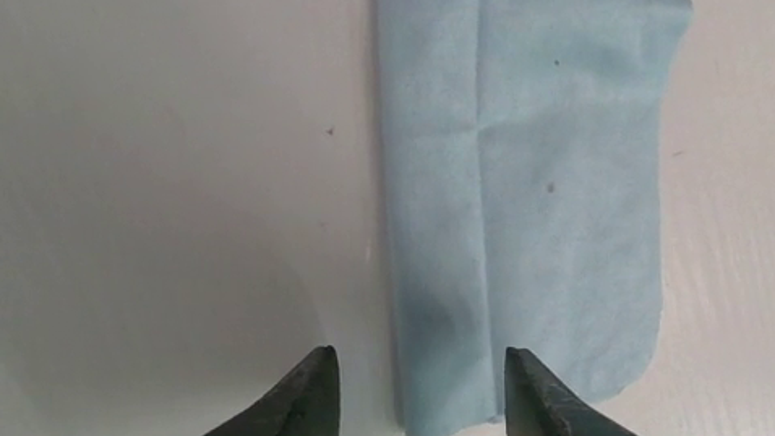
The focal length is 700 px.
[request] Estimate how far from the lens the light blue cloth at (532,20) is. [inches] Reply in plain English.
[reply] 6.1 in, roughly.
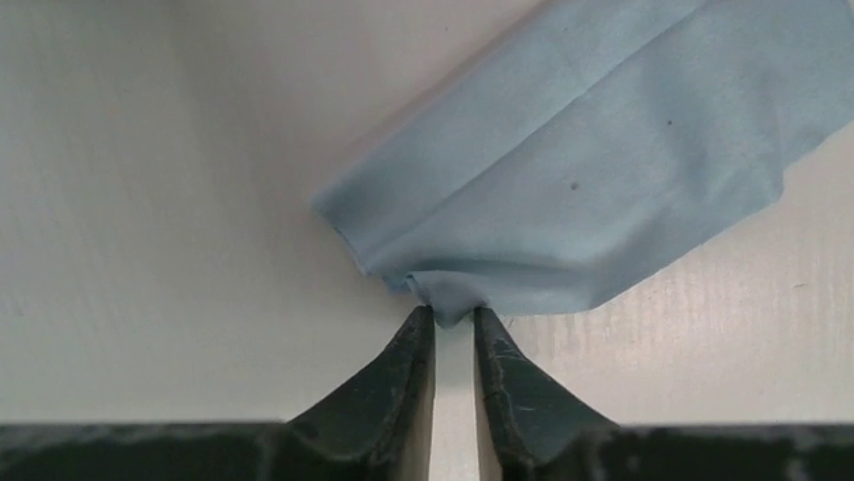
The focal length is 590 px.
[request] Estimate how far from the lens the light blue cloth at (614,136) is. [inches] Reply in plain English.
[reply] 5.7 in, roughly.
